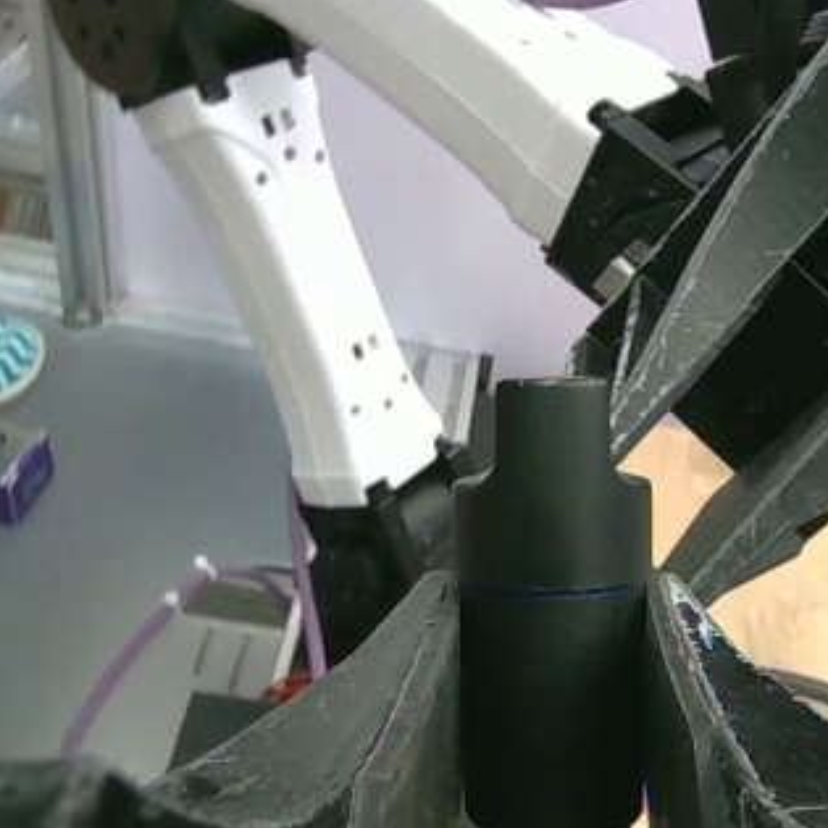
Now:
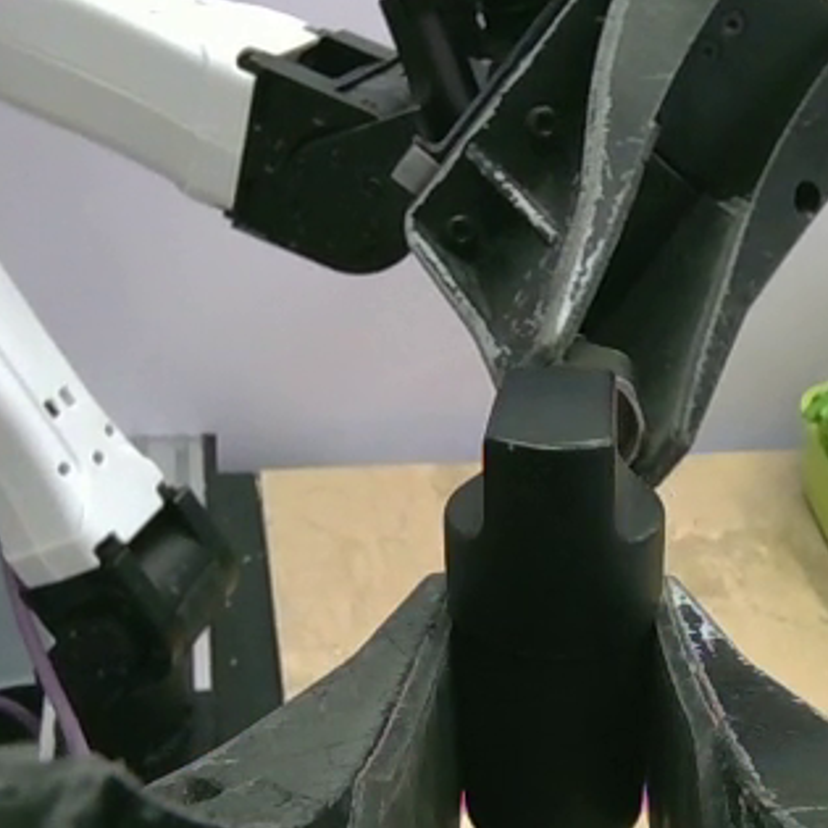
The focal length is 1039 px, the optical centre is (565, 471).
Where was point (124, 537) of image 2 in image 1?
[394, 484]
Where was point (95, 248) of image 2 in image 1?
[424, 165]
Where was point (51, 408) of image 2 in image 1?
[357, 351]
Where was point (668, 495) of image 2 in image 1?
out of view
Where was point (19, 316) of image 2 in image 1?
[350, 260]
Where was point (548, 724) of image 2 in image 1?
moved
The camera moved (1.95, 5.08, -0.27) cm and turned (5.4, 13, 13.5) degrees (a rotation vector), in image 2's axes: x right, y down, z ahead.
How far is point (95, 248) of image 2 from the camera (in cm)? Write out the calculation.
In image 1: (424, 165)
Lens distortion: small
Corrected for the turn = (424, 165) rotated by (-5.4, -13, -13.5) degrees = (119, 323)
Parallax in y = 323 - 248 = 75 px
Pixels from centre = 323 - 471 = -148 px
Depth = (focal length * move down - pixels from centre * move ahead) / parallax = (1039 * 5.08 - (-148) * (-0.27)) / 75 = (5278.12 - 39.96) / 75 = 5238.16 / 75 = 69.8 cm
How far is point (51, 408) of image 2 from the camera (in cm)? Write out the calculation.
In image 1: (357, 351)
Lens distortion: small
Corrected for the turn = (357, 351) rotated by (-5.4, -13, -13.5) degrees = (86, 528)
Parallax in y = 528 - 408 = 120 px
Pixels from centre = 528 - 471 = 57 px
Depth = (focal length * move down - pixels from centre * move ahead) / parallax = (1039 * 5.08 - 57 * (-0.27)) / 120 = (5278.12 - (-15.39)) / 120 = 5293.51 / 120 = 44.1 cm
